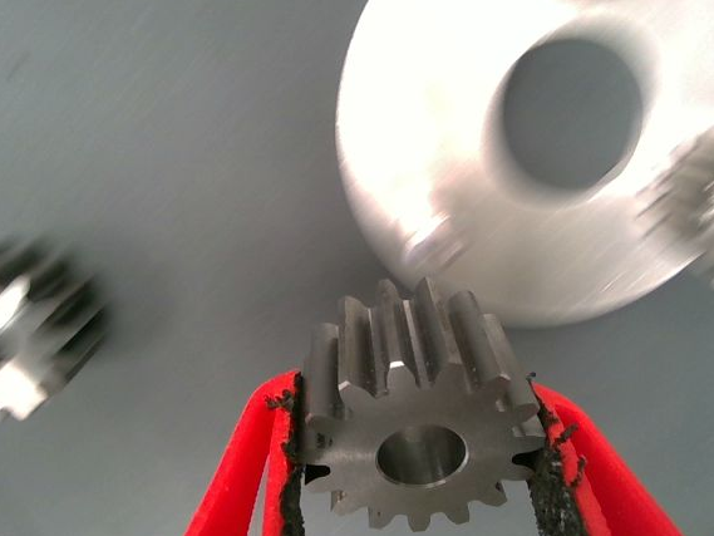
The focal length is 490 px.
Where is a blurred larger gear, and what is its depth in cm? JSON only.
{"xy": [23, 334], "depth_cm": 14.2}
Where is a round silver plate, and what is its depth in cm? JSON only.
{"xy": [443, 185], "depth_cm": 15.5}
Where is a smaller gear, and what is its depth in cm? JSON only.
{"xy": [420, 438], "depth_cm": 9.0}
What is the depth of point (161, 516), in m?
0.21
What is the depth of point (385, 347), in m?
0.08
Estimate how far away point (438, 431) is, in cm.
8.9
